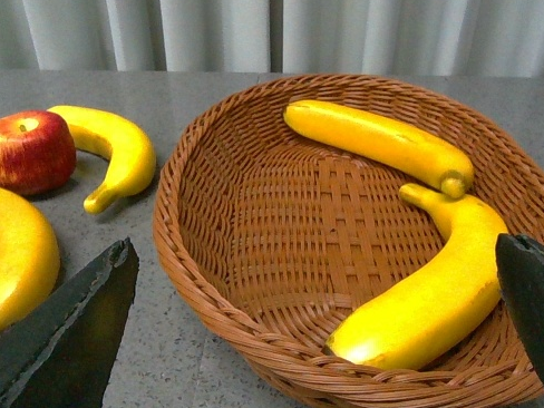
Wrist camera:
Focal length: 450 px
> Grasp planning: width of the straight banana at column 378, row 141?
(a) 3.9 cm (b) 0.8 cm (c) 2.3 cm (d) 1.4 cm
a
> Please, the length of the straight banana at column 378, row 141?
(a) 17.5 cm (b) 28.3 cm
a
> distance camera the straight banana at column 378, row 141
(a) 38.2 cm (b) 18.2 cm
a
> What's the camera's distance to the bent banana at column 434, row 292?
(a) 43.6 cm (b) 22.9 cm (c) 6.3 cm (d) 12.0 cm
b
